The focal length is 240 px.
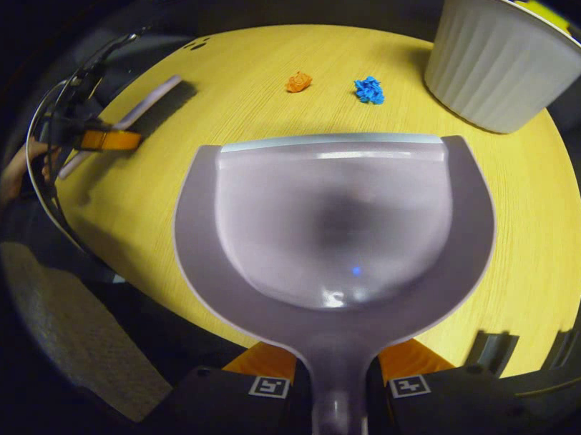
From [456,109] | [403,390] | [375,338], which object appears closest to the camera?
[403,390]

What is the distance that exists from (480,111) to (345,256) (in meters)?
0.284

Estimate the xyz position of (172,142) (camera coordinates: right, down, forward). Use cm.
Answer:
(-18.8, -12.8, 30.2)

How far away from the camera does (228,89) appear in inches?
12.81

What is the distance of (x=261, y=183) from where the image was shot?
0.177 m

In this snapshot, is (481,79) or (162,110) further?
(162,110)

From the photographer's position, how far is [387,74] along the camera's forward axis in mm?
285

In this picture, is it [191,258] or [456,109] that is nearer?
[191,258]

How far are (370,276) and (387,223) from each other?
0.044 m

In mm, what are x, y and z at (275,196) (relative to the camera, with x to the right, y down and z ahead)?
(-11, -18, 173)

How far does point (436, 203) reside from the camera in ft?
0.462

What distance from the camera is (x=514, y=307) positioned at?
14.1 cm

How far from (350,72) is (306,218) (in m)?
0.312

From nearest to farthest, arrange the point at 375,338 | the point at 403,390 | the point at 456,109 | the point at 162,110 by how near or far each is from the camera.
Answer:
1. the point at 403,390
2. the point at 375,338
3. the point at 456,109
4. the point at 162,110

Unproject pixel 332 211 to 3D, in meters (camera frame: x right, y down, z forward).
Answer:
(0.030, -0.005, 0.162)

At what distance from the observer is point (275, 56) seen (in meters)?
0.351

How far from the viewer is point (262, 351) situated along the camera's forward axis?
3.96 inches

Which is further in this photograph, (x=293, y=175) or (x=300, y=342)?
(x=293, y=175)

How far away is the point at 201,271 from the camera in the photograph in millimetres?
136

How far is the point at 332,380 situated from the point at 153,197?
1.000 ft

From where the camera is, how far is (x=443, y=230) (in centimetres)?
13.4

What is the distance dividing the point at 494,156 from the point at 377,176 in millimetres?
220

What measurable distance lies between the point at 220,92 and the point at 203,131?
105mm
